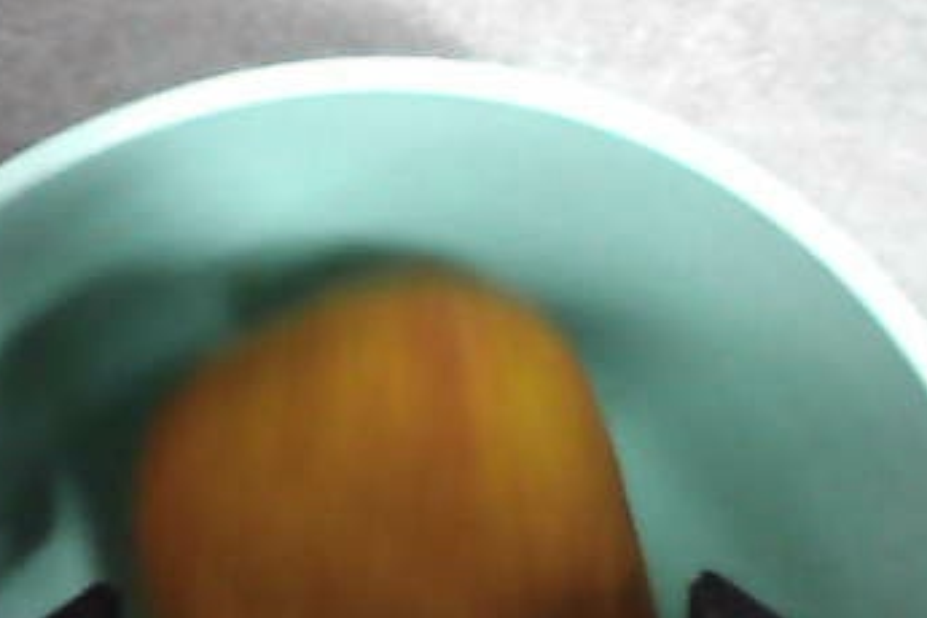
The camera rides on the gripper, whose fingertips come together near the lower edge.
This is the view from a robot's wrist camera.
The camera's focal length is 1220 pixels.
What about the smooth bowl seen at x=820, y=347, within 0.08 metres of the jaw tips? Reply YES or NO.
YES
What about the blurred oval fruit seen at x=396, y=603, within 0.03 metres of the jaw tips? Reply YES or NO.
YES
